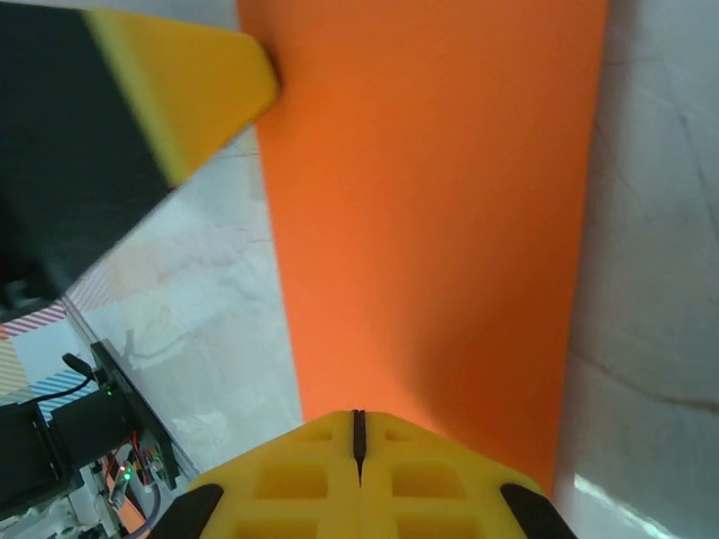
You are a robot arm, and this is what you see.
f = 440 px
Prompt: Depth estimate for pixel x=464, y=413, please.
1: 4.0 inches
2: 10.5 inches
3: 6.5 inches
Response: 1

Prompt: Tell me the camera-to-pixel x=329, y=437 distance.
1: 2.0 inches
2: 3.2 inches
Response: 2

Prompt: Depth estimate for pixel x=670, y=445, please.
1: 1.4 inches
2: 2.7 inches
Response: 2

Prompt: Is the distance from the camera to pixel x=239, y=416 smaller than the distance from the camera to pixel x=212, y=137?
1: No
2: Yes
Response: 1

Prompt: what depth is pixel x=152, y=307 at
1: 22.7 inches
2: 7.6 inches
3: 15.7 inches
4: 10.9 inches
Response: 4

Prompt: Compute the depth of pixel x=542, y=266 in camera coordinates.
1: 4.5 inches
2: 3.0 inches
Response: 2

